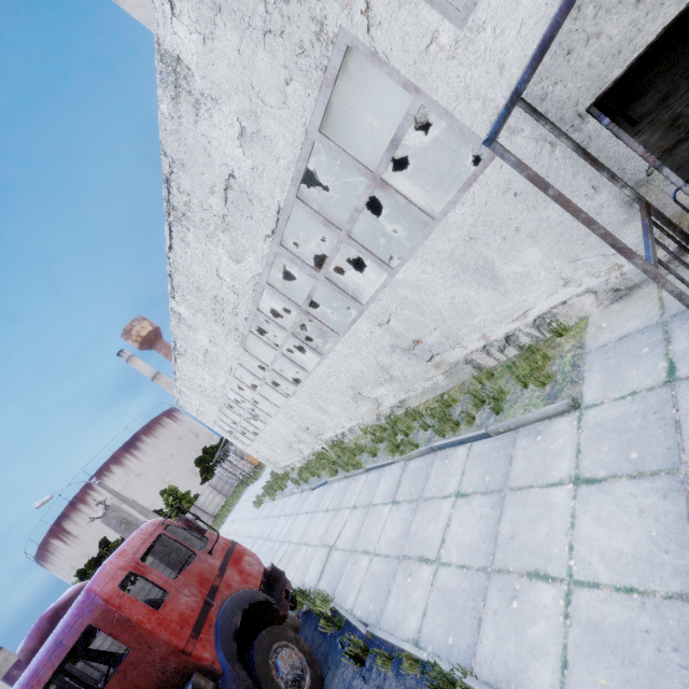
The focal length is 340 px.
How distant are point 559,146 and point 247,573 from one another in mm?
7904

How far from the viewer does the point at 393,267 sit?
257 inches

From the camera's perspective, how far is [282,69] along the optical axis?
4848mm

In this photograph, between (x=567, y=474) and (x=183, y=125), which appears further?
(x=183, y=125)

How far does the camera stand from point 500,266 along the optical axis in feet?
17.8

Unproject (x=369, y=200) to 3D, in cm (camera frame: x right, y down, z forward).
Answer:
(92, -522, 1252)

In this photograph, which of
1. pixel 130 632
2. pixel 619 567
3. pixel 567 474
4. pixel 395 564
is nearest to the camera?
pixel 619 567

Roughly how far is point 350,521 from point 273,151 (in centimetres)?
802

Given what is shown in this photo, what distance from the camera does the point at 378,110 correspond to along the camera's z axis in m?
15.5

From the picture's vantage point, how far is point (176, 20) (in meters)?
5.05

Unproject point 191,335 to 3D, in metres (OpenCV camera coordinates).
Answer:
(-5.71, -0.34, 12.81)

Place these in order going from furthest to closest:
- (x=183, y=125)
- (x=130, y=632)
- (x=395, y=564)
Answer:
1. (x=183, y=125)
2. (x=395, y=564)
3. (x=130, y=632)

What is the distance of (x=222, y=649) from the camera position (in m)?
4.55

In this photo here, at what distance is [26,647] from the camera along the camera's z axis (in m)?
4.66

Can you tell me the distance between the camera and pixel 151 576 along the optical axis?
4887 millimetres

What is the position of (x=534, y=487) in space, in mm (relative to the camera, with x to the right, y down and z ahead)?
(2318, 1740, 4203)

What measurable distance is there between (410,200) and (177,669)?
7166 millimetres

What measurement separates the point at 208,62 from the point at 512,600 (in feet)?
26.6

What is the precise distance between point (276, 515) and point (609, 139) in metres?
16.9

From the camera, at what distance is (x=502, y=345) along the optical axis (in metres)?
6.50

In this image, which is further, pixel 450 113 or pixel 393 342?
pixel 393 342

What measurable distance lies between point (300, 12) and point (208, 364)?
12.1 meters

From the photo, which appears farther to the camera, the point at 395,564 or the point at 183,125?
the point at 183,125
